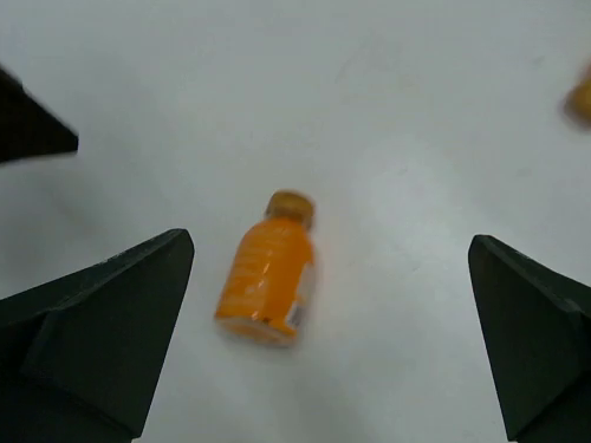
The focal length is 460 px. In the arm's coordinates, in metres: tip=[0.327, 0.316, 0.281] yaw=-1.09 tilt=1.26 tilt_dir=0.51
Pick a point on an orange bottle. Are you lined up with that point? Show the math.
Orange bottle: pixel (266, 297)
Going straight down, the gripper lands at: (359, 326)
Gap right in the picture ~ -0.066 m
Gap up in the picture ~ 0.014 m
Picture right, in the arm's axes = (cos(yaw), sin(yaw)) = (cos(-1.09), sin(-1.09)) = (0.462, -0.887)
Picture up, in the arm's axes = (-sin(yaw), cos(yaw)) = (0.887, 0.462)
Move = gap right * picture right + gap up * picture up = -0.066 * (0.462, -0.887) + 0.014 * (0.887, 0.462) = (-0.018, 0.065) m
New position = tip + move = (0.327, 0.316) + (-0.018, 0.065) = (0.309, 0.381) m
Distance to move = sqrt((-0.018)**2 + 0.065**2) = 0.067 m
Lined up (within 0.02 m)? 0.067 >= 0.02, so no
